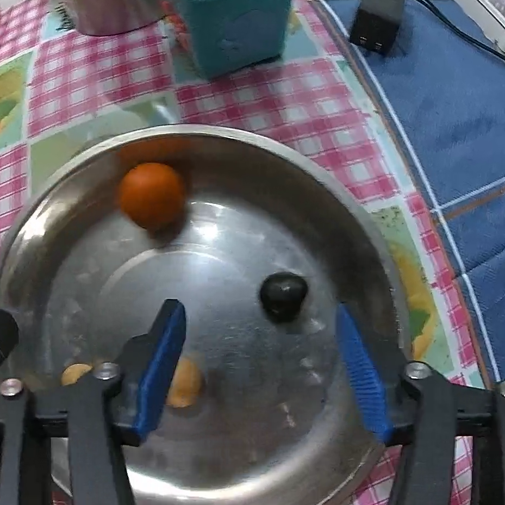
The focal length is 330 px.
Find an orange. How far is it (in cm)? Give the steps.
Pixel: (151, 196)
Opposite edges: (130, 218), (176, 172)
Size in pixels = sqrt((176 - 130)^2 + (218 - 172)^2) = 65 px
Actual size: about 3.4 cm
Depth = focal length * actual size / size in pixels = 330 * 3.4 / 65 = 17.3 cm
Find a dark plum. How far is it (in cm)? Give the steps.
Pixel: (283, 295)
Opposite edges: (259, 288), (302, 305)
Size in pixels = sqrt((302 - 259)^2 + (305 - 288)^2) = 46 px
Actual size: about 2.3 cm
Depth = focal length * actual size / size in pixels = 330 * 2.3 / 46 = 16.5 cm
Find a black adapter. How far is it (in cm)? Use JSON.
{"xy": [377, 19], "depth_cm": 20.8}
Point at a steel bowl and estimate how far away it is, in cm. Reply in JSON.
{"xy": [369, 239], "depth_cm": 15.9}
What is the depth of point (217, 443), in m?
0.155
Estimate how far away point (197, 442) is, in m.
0.154
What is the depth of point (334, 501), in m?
0.118
